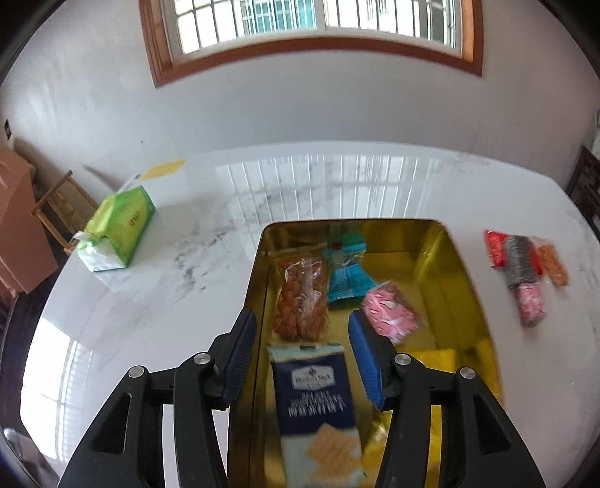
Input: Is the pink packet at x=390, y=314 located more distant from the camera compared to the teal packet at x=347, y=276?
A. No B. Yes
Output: A
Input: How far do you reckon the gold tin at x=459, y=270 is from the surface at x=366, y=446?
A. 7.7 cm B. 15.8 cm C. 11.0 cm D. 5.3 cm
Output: B
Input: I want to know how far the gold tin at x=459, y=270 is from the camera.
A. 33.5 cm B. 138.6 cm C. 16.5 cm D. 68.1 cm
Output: C
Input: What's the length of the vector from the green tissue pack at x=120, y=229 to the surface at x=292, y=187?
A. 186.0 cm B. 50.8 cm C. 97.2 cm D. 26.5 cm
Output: D
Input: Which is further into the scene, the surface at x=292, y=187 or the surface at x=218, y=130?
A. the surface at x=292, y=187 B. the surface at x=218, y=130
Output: B
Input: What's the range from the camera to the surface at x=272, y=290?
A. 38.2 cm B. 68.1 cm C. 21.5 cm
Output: C
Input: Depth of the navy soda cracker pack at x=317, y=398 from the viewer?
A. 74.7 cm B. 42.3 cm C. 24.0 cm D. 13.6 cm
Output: D
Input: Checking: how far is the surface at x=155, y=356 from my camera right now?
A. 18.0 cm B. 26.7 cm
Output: A
